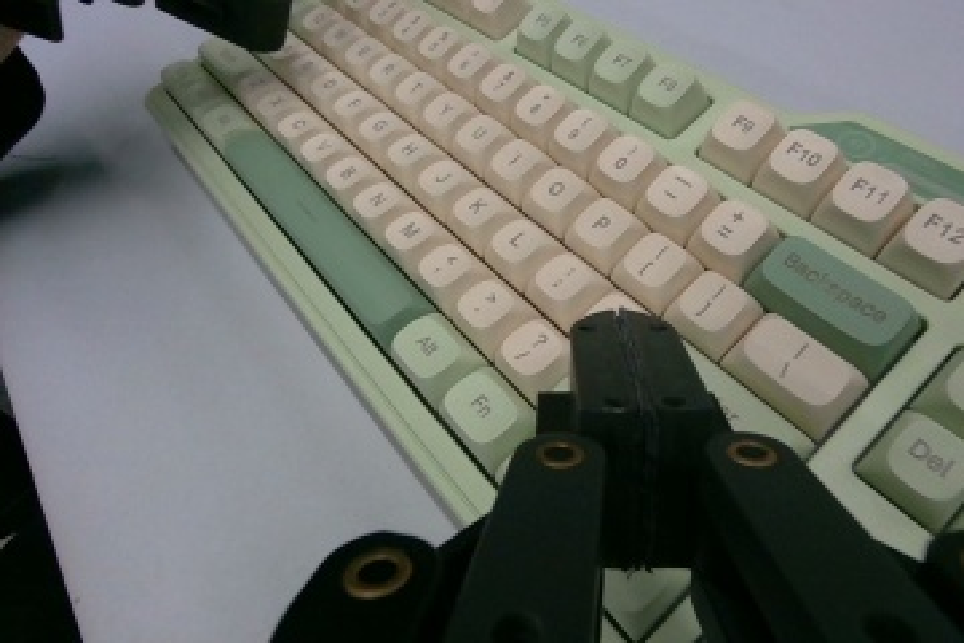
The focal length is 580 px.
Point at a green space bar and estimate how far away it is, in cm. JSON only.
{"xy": [384, 301], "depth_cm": 16.0}
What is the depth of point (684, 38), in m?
0.242
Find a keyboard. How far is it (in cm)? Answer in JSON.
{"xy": [483, 175], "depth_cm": 18.2}
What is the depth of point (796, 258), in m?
0.137
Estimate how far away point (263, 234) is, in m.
0.190
